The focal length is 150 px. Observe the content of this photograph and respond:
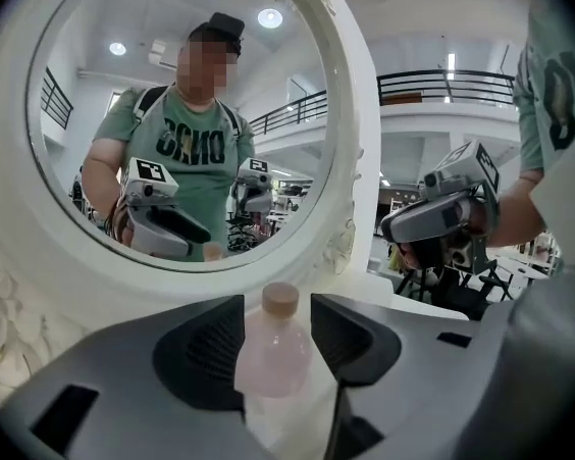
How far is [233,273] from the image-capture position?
156 millimetres

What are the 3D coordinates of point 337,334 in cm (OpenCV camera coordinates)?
(2.6, 5.4, 7.0)

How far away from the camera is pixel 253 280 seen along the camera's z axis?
160 millimetres

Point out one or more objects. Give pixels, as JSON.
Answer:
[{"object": "bottle", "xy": [275, 355]}]

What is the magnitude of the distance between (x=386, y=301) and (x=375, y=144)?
769 millimetres

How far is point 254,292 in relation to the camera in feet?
0.504

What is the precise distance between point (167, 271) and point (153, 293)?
0.081 ft

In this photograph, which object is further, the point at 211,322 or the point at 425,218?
the point at 425,218

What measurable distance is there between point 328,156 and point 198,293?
320 millimetres

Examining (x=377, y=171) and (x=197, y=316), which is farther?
(x=377, y=171)

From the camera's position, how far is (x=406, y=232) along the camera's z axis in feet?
0.424

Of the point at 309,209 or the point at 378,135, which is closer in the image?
the point at 309,209

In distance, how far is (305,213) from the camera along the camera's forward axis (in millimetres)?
266

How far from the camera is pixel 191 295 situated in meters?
0.112

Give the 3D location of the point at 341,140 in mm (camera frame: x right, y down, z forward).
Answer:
(115, -190, 287)

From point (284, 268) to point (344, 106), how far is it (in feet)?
1.150

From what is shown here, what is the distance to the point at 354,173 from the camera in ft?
1.034

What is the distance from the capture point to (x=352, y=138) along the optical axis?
0.286m
